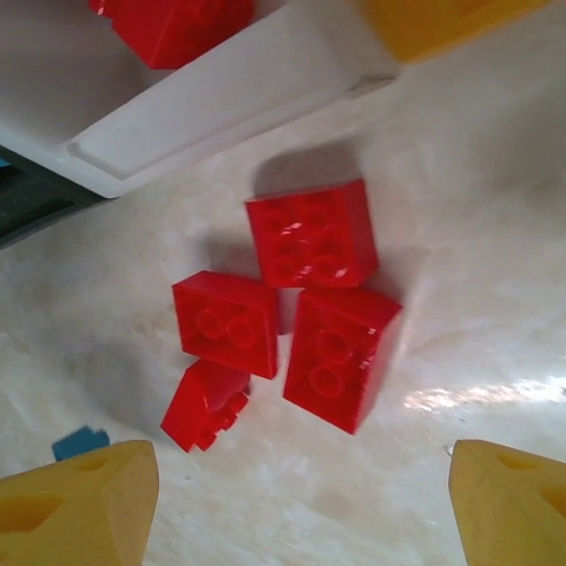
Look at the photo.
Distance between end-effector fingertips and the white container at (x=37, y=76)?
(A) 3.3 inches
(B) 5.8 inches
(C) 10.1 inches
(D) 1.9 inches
B
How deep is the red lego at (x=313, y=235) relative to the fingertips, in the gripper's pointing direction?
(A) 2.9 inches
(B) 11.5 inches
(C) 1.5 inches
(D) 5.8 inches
A
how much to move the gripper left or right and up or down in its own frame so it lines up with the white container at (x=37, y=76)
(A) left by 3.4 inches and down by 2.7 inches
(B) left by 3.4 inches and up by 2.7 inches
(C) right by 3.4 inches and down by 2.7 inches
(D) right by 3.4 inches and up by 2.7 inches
B
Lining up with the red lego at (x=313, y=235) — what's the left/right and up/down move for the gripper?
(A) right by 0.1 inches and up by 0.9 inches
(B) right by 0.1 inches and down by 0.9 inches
A
